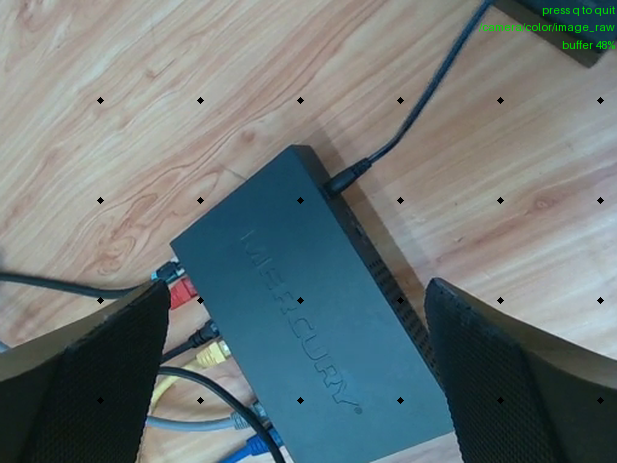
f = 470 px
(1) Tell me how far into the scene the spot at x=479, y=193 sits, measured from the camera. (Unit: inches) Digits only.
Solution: 8.9
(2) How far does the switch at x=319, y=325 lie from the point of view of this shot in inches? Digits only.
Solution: 9.5
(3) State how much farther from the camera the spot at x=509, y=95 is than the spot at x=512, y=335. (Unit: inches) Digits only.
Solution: 4.6
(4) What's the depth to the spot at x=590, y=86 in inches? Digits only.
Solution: 7.9
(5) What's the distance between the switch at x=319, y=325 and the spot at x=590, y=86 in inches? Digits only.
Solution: 6.5
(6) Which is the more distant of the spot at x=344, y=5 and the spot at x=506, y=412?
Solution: spot at x=344, y=5
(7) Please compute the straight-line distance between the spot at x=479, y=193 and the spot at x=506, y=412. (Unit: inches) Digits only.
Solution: 5.8
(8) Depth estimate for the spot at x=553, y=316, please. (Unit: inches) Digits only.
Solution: 8.6
